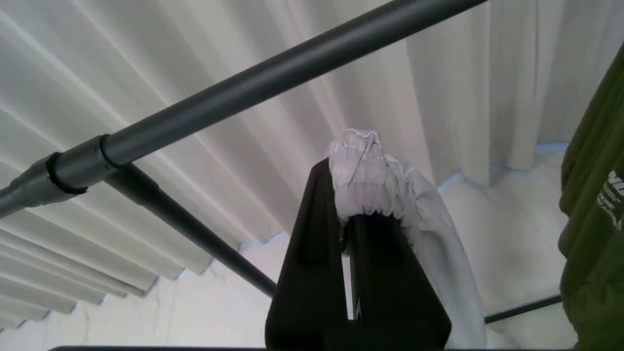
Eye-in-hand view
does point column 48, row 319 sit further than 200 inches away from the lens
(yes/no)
no
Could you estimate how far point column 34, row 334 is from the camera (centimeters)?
174.5 centimeters
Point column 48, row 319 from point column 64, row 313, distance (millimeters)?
124 millimeters
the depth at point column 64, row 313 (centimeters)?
175.2 centimeters
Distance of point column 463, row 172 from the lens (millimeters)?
1310 millimeters
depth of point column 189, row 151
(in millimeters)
1062 millimeters
